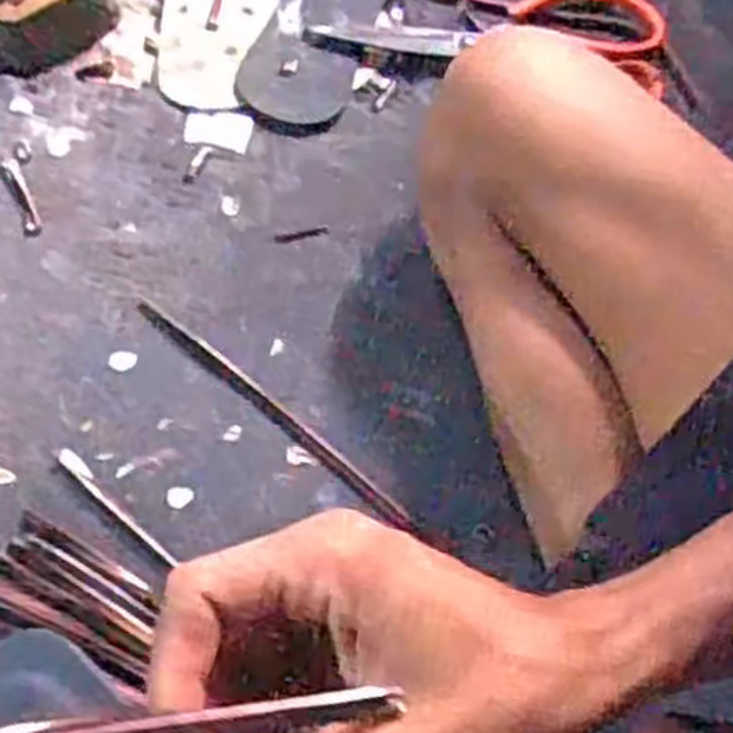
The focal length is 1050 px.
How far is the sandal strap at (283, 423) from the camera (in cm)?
58.5
